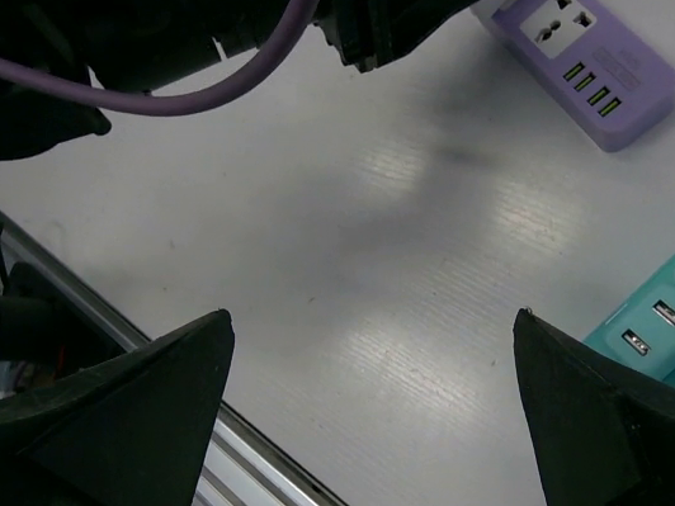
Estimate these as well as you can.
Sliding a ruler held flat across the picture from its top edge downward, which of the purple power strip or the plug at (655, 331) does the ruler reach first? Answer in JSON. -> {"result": "the purple power strip"}
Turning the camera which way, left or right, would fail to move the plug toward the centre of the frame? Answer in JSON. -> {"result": "left"}
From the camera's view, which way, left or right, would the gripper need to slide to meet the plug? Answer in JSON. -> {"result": "right"}
